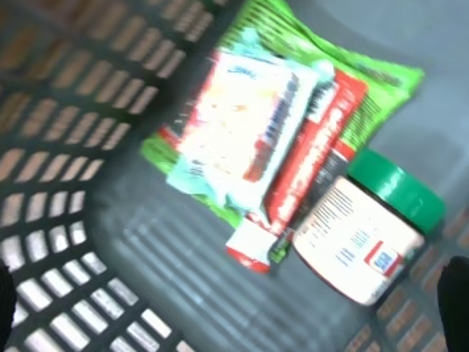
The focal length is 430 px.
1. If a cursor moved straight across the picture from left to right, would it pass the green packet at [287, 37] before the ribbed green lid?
yes
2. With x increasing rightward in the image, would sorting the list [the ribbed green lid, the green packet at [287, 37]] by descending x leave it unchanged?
yes
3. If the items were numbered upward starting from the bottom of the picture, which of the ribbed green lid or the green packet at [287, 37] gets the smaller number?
the ribbed green lid
